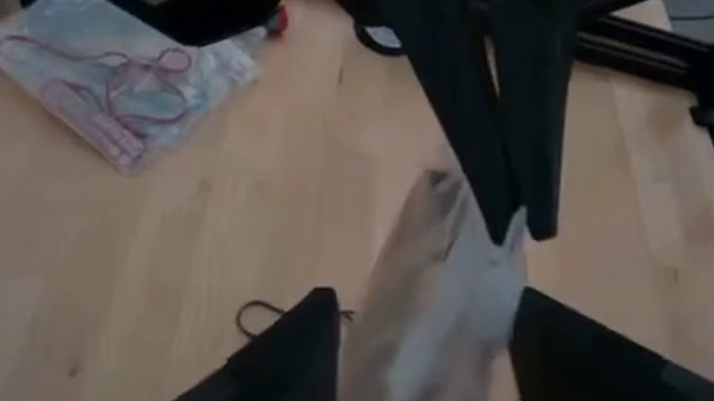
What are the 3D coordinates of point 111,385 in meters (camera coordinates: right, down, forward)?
(-0.148, 0.112, 0.350)

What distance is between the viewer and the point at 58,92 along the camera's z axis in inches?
17.43

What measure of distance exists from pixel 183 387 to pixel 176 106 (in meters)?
0.222

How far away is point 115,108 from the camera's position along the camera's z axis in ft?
1.473

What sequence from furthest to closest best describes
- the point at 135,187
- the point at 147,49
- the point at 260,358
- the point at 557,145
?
1. the point at 147,49
2. the point at 135,187
3. the point at 557,145
4. the point at 260,358

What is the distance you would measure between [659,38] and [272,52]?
455 mm

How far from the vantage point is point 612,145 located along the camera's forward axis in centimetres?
58.0

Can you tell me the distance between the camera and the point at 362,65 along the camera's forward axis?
55.5cm

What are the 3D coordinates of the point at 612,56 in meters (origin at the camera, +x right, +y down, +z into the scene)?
(0.287, -0.162, 0.640)

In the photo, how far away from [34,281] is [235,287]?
0.412 ft

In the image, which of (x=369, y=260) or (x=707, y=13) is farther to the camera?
(x=707, y=13)

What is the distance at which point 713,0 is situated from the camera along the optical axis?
227.1 cm

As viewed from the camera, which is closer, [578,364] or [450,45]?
[578,364]

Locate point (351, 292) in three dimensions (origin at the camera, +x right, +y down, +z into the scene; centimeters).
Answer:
(-0.4, 6.7, 42.1)

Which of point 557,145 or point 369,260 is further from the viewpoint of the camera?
point 369,260

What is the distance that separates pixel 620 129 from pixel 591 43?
4.31 inches

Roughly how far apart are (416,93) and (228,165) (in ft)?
0.649

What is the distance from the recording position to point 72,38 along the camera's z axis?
1.533 feet

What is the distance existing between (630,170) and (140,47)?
1.537 feet

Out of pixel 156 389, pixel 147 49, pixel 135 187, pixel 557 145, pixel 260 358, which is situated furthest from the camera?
pixel 147 49

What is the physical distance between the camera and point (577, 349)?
77 millimetres

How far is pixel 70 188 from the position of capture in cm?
41.4

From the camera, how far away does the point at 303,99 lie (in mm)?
513
